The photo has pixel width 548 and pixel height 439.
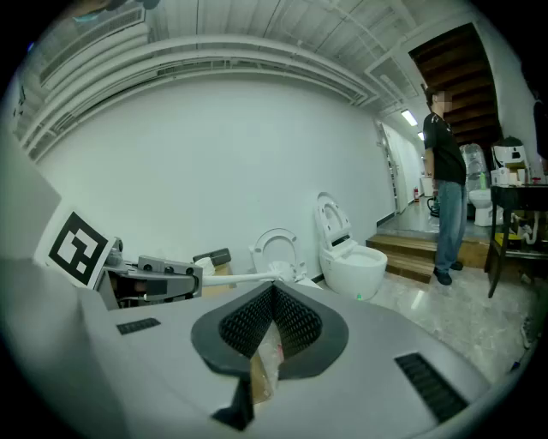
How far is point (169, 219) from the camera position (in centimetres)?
85.4

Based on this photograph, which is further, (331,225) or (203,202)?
(331,225)

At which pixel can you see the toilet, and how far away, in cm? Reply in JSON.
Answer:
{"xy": [277, 249], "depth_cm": 88.6}

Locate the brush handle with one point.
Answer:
(244, 278)

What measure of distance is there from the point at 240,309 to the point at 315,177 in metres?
1.466

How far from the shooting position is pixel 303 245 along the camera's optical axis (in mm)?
1306

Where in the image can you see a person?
(444, 168)

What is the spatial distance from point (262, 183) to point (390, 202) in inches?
103.66

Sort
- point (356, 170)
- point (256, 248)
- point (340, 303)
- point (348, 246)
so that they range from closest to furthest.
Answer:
point (340, 303), point (256, 248), point (348, 246), point (356, 170)

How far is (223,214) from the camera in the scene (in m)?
1.026

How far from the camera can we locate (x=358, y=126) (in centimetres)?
172.1

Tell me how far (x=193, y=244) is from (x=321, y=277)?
54.67 inches

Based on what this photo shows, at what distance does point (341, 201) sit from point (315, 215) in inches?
21.47

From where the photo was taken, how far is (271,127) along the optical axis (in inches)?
46.10

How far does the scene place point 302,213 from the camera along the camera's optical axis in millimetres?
1297

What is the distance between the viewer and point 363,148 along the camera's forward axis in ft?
5.688

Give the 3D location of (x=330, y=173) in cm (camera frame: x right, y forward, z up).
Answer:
(67.7, 143.9, 54.3)

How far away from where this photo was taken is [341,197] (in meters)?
1.503

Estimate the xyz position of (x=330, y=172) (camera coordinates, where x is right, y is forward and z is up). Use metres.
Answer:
(0.692, 1.444, 0.556)

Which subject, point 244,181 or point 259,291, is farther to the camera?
point 244,181
